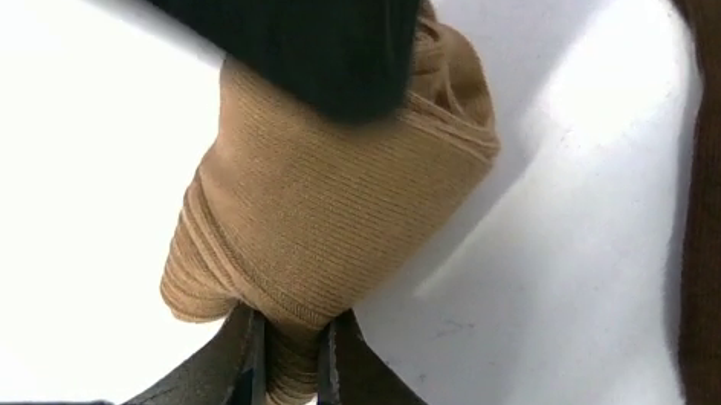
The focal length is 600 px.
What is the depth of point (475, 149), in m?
0.12
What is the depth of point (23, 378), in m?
0.19
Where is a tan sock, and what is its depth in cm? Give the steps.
Pixel: (307, 208)
Edge pixels: (220, 107), (410, 255)
Size in the image = sqrt((410 - 220)**2 + (255 - 107)**2) = 241 px
Actual size ~ 4.8 cm
Distance from the camera = focal length * actual size / size in the image = 600 * 4.8 / 241 = 12.0 cm
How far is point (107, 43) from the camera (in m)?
0.19
